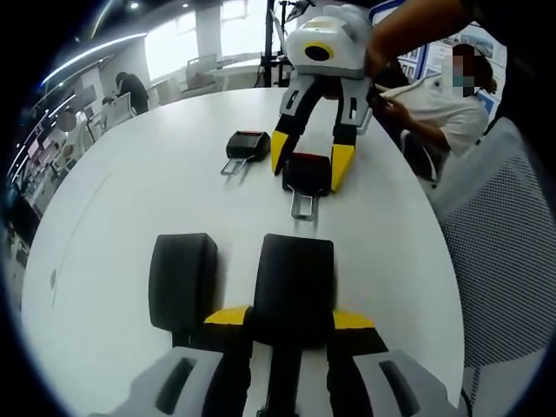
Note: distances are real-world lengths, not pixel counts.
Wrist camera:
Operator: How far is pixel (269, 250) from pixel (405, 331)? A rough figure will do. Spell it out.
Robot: Thirteen centimetres
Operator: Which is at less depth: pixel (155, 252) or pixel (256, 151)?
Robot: Pixel (155, 252)
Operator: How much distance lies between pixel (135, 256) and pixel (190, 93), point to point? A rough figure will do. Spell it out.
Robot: Two hundred ninety-four centimetres
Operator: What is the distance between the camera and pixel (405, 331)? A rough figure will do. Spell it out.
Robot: Eleven centimetres
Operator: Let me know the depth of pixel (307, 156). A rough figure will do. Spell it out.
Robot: Nineteen centimetres
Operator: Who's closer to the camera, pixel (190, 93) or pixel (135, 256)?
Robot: Pixel (135, 256)
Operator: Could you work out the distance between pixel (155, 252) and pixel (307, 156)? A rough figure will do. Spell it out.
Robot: Seventeen centimetres
